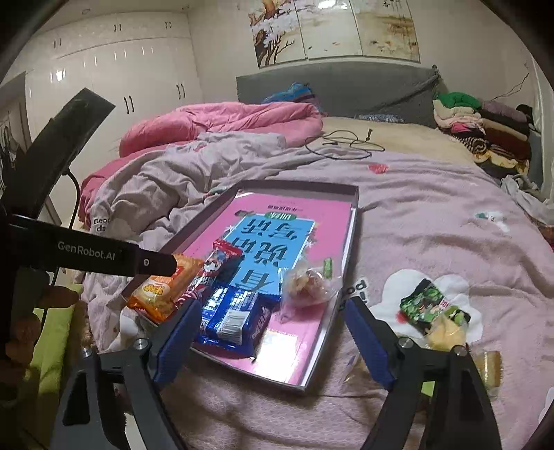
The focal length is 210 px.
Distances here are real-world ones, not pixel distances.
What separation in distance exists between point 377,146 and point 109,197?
873 millimetres

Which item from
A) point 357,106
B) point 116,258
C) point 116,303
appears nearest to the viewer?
point 116,258

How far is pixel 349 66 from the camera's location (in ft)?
4.62

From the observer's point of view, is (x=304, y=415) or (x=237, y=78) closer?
(x=304, y=415)

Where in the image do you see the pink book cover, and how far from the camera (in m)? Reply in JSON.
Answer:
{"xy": [277, 360], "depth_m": 0.158}

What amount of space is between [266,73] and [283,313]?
8.303 ft

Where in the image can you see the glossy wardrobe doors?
(114, 69)

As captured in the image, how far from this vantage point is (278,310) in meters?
0.20

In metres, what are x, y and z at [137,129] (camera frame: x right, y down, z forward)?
(-0.563, -0.461, 0.645)

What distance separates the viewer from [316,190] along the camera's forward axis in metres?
0.36

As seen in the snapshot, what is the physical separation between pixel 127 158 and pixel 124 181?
162 millimetres

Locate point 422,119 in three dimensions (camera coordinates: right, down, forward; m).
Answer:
(1.348, -1.122, 1.344)

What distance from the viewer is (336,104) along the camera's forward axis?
167.5cm

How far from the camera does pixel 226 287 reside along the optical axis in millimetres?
202

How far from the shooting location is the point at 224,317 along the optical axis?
17.1cm

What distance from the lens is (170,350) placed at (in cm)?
7.0

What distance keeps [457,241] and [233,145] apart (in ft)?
1.93

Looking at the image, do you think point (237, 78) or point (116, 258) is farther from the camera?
point (237, 78)

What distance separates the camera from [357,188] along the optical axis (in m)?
0.32
